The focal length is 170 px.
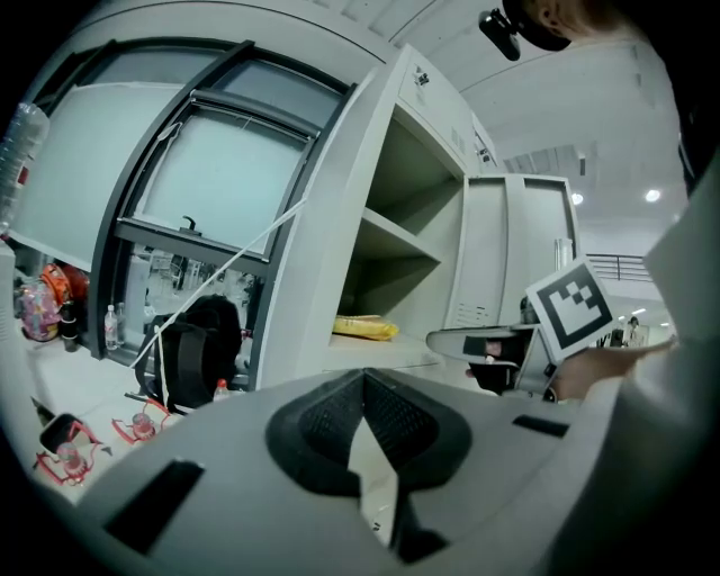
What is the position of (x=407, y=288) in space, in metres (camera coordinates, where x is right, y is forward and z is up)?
(0.127, 0.454, -0.003)

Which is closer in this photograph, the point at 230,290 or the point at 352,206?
the point at 352,206

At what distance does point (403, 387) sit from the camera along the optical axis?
0.081m

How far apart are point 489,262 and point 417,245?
0.153 meters

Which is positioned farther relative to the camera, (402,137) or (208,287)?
(208,287)

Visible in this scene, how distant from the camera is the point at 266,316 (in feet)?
2.427

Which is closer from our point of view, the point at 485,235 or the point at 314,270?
the point at 314,270

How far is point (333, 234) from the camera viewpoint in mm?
179

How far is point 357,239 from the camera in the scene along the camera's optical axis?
383mm

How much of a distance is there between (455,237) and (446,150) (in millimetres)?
202

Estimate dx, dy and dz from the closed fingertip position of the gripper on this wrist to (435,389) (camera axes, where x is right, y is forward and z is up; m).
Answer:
(0.031, -0.034, 0.000)

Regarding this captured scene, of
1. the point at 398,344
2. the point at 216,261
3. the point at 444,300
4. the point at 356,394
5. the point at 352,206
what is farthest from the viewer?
the point at 216,261

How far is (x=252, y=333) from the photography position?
0.745m

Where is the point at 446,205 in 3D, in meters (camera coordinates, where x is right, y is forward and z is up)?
(0.227, 0.401, 0.220)

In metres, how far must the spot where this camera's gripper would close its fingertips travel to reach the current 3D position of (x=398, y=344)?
0.184

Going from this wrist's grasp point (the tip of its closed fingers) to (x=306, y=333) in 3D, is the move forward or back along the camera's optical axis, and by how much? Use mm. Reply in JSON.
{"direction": "forward", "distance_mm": 60}

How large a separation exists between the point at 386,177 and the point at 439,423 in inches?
22.36

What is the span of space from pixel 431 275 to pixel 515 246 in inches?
7.72

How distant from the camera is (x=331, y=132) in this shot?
80.1cm

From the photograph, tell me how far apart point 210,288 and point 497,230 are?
3.457 feet

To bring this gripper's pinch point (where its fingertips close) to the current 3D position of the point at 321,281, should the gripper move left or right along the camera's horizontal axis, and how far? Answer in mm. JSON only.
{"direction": "left", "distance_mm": 50}

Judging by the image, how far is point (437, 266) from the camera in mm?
391

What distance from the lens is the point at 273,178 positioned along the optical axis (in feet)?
2.415

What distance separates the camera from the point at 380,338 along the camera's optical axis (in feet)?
0.878

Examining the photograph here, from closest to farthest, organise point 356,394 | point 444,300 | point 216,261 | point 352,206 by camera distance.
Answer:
point 356,394 → point 352,206 → point 444,300 → point 216,261

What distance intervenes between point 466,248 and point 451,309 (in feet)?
0.455

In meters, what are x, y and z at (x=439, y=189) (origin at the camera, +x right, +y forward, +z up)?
(0.226, 0.428, 0.284)
